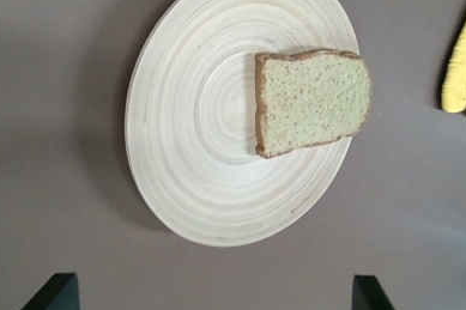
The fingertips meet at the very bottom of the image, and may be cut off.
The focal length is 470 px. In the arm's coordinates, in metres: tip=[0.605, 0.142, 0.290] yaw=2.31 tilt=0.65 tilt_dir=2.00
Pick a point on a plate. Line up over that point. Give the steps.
Plate: at (199, 122)
Spot straight below the gripper: (31, 128)
Gap right in the image ≈ 0.159 m
Gap up in the image ≈ -0.020 m
Image right, in the arm's axes = (cos(yaw), sin(yaw)) = (cos(2.31), sin(2.31)) = (-0.674, 0.739)
Image up, in the arm's axes = (-sin(yaw), cos(yaw)) = (-0.739, -0.674)
Move = gap right × image right + gap up × image up = 0.159 × (-0.674, 0.739) + (-0.020) × (-0.739, -0.674) = (-0.092, 0.131) m
Target = tip + move = (0.605, 0.142) + (-0.092, 0.131) = (0.513, 0.273) m
Distance to move = √((-0.092)² + 0.131²) = 0.160 m
Lined up already (within 0.02 m)? 0.160 ≥ 0.02, so no
